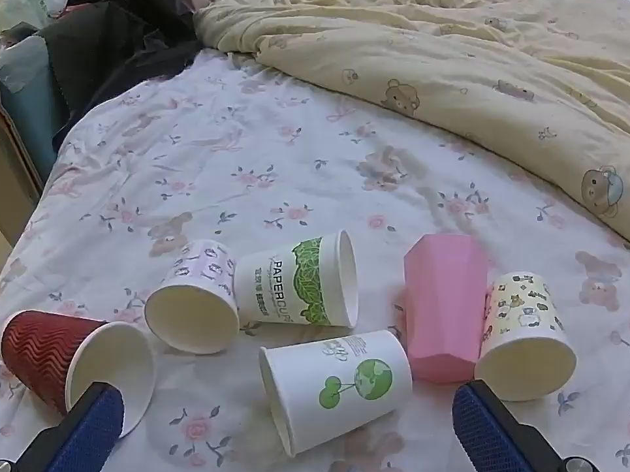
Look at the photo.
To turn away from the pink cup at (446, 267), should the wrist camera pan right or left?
left
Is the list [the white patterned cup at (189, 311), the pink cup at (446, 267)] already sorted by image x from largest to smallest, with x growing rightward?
no
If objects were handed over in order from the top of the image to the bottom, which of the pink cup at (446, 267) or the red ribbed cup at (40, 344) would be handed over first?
the pink cup
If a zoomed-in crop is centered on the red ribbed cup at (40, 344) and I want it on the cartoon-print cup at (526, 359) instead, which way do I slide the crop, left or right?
right
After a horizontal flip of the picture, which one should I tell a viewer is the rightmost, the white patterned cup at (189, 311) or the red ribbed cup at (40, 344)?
the red ribbed cup
